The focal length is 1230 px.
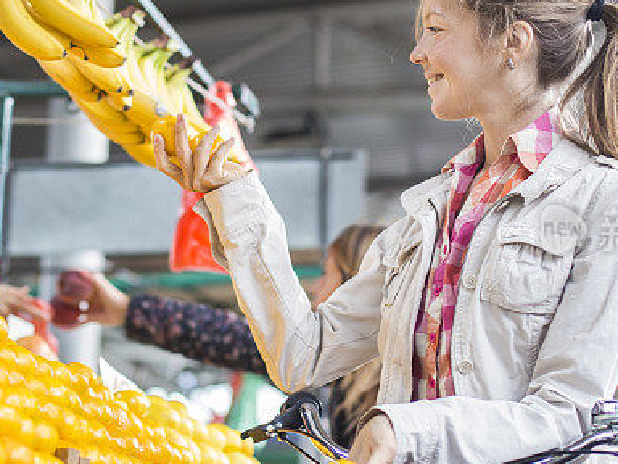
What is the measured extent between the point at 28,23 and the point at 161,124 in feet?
2.15

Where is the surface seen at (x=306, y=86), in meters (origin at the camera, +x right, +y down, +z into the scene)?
(-0.02, -1.26, 10.63)

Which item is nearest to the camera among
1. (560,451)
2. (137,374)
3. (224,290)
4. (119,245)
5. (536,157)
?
(560,451)

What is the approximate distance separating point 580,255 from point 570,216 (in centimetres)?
6

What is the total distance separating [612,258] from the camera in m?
1.68

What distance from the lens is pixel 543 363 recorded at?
5.44ft

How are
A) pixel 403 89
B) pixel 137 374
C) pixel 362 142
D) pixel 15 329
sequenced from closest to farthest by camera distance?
pixel 15 329 → pixel 403 89 → pixel 362 142 → pixel 137 374

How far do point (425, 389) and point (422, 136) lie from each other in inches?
420

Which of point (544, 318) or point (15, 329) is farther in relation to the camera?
point (15, 329)

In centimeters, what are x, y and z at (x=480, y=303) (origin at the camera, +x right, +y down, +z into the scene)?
(24, 10, 173)

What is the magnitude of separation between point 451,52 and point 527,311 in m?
0.47

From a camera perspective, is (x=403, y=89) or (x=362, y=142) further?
(x=362, y=142)

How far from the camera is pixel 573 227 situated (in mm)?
1717

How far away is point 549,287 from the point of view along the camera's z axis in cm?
170

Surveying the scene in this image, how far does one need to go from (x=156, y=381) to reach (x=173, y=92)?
18.2 m

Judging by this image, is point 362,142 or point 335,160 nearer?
point 335,160

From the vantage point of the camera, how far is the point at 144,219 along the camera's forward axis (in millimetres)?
4796

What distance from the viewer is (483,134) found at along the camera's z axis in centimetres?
198

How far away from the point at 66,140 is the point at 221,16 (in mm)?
4042

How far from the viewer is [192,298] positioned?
6.27 meters

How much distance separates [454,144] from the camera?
12.7 meters

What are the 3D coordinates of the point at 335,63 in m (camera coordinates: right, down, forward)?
(0.23, -1.46, 10.68)

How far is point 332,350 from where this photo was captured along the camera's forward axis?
78.9 inches
